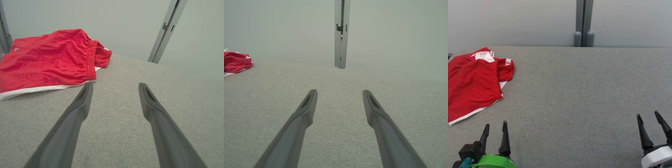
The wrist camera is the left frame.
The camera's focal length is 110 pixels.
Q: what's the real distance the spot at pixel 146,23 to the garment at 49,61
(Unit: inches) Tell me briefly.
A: Somewhere around 23.2 inches.
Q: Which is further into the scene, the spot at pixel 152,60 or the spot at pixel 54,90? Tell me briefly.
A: I think the spot at pixel 152,60.
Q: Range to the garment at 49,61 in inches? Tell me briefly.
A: 10.4 inches from the camera.
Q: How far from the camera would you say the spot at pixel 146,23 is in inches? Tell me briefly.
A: It's about 25.2 inches away.
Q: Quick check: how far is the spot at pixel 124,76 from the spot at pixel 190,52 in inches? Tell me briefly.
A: roughly 24.7 inches
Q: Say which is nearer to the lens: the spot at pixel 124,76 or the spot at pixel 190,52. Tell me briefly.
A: That would be the spot at pixel 124,76.
